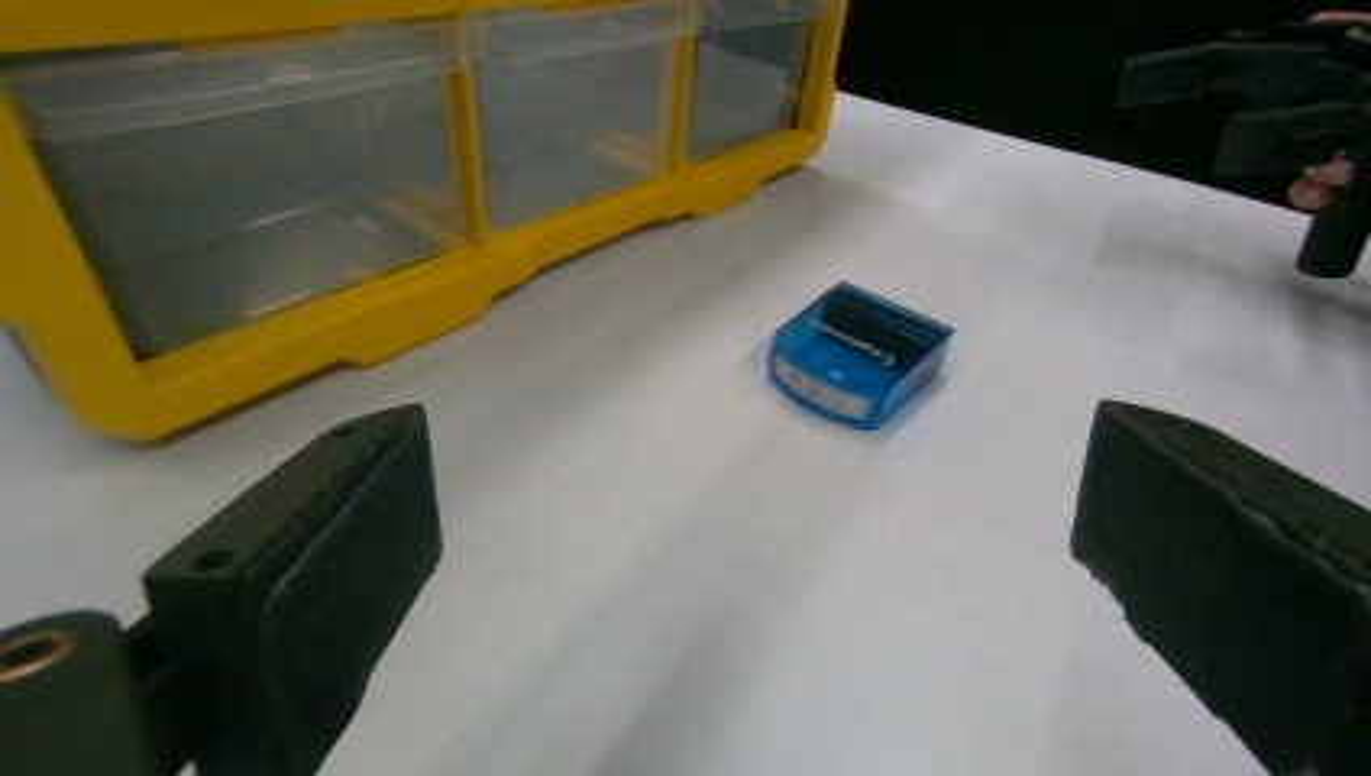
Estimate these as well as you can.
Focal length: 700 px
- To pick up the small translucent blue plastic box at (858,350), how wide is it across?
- Around 0.055 metres, I'd say.
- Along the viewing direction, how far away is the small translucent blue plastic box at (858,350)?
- The small translucent blue plastic box at (858,350) sits about 0.258 metres away.
